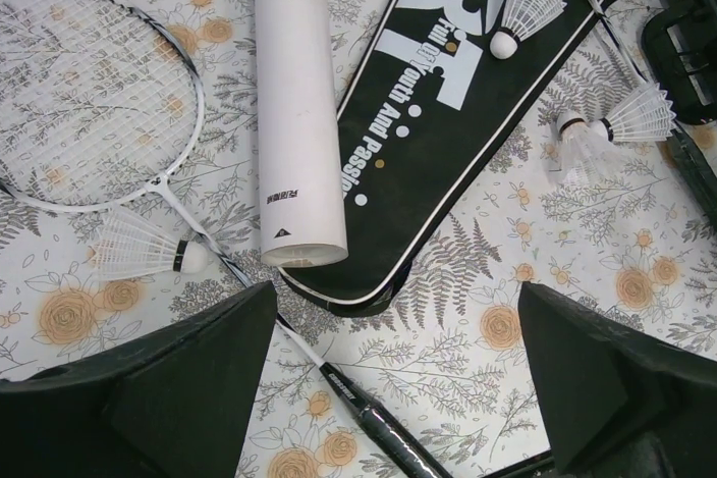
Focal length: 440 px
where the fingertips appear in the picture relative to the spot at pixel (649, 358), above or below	above
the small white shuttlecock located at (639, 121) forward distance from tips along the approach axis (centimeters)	28.7
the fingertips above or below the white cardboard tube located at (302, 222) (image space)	below
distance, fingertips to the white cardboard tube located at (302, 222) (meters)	0.177
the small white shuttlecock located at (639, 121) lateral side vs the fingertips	right
